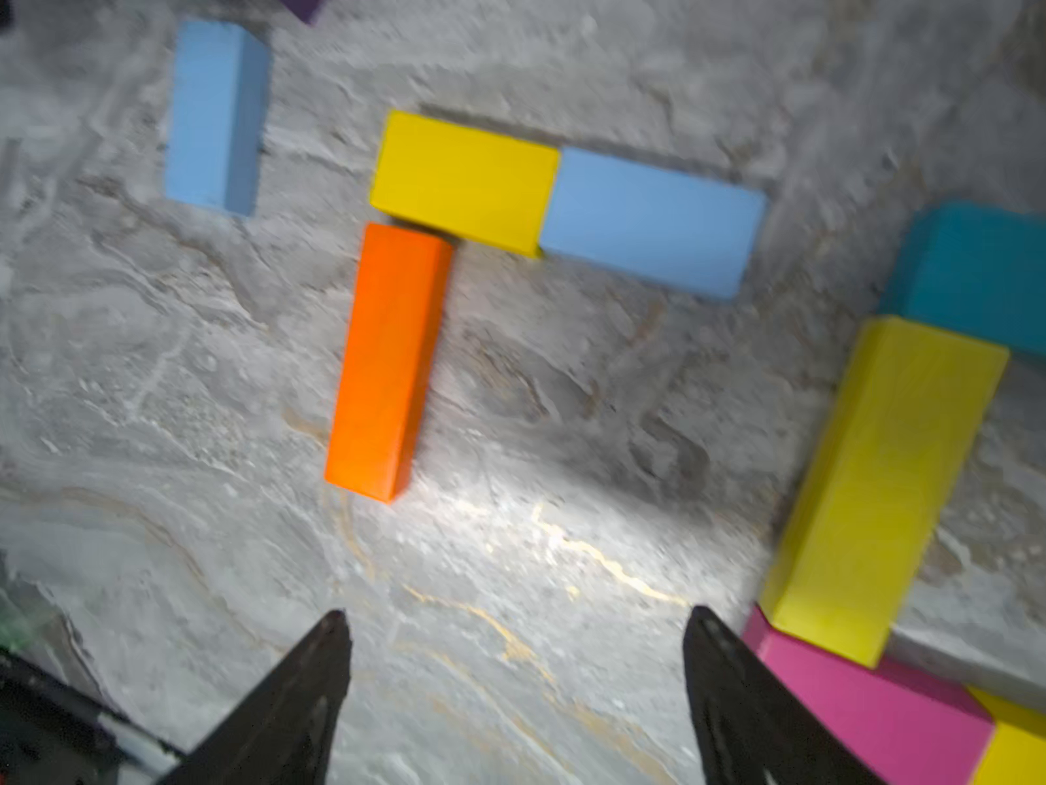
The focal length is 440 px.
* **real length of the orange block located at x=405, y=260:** 88 mm.
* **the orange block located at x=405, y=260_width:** 31 mm.
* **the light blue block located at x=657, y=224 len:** 60 mm.
